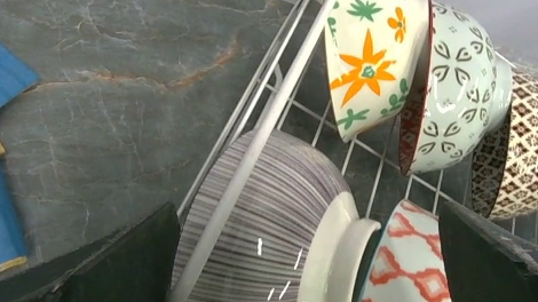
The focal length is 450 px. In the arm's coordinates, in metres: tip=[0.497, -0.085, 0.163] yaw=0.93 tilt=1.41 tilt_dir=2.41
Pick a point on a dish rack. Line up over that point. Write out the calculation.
Dish rack: at (277, 98)
Where the gripper would land: (285, 227)
Offset right in the image ≈ -0.011 m
Offset up in the image ≈ 0.044 m
Image right, in the arm's axes = (cos(yaw), sin(yaw)) = (cos(0.93), sin(0.93)) = (0.598, 0.802)
Image up, in the arm's axes = (-sin(yaw), cos(yaw)) = (-0.802, 0.598)
Move = offset right × image right + offset up × image up = -0.011 × (0.598, 0.802) + 0.044 × (-0.802, 0.598) = (-0.042, 0.017) m
Goal = tip + move = (0.497, -0.085) + (-0.042, 0.017) = (0.455, -0.068) m
Distance to move = √((-0.042)² + 0.017²) = 0.045 m
Lined up to begin with (within 0.02 m)? 0.045 ≥ 0.02, so no
